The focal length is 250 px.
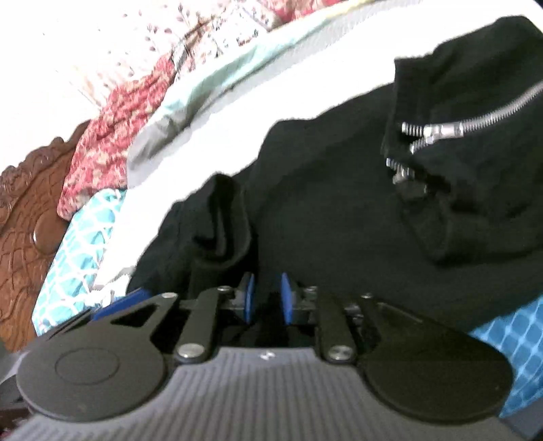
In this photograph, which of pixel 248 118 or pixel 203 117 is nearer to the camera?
pixel 248 118

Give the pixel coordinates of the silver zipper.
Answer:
(468,126)

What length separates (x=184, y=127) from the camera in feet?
2.433

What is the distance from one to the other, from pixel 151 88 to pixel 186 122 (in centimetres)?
39.6

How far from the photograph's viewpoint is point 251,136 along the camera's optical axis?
40.7 cm

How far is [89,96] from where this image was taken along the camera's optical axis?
3.884ft

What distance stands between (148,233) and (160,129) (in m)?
0.432

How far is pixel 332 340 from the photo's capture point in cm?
6.3

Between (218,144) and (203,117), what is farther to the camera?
(203,117)

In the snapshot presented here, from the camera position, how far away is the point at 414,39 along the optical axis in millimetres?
242

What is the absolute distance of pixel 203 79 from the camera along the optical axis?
2.009 feet

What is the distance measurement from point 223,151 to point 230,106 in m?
0.176

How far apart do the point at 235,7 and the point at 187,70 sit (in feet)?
1.033

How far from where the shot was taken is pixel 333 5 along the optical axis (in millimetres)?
444

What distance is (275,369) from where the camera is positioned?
52 mm

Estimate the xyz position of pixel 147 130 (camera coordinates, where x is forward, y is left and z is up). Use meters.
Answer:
(0.788, 0.416, 0.307)

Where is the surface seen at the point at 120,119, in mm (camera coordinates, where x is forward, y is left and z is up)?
(914, 629, 424)

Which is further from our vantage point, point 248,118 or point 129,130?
point 129,130
